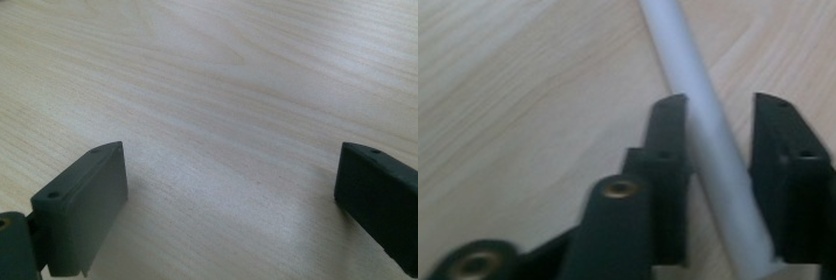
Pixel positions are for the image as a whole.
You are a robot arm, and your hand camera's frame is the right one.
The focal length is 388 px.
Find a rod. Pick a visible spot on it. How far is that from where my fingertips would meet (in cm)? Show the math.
Where the fingertips would meet: at (716, 129), depth ≈ 11.4 cm
Rod: at (680, 57), depth ≈ 12.5 cm
Forward = object depth − fingertip depth = 12.5 − 11.4 = 1.1 cm
Right of the fingertips ≈ -1.1 cm
Down from the fingertips ≈ -2.2 cm
Distance = √(forward² + right² + down²) = √(1.1² + (-1.1)² + (-2.2)²) = 2.7 cm
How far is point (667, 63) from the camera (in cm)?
12.6
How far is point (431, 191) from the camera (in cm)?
11.0
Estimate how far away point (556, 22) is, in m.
0.14
